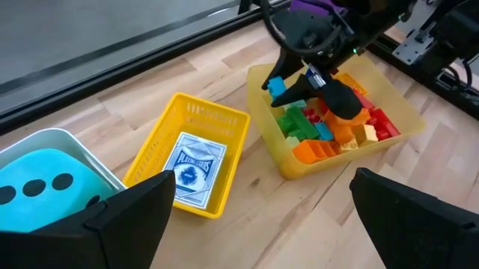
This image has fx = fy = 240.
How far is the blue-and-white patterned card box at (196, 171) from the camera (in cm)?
29.5
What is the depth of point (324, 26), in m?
0.282
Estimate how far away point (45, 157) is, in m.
0.231
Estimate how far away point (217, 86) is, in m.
0.440
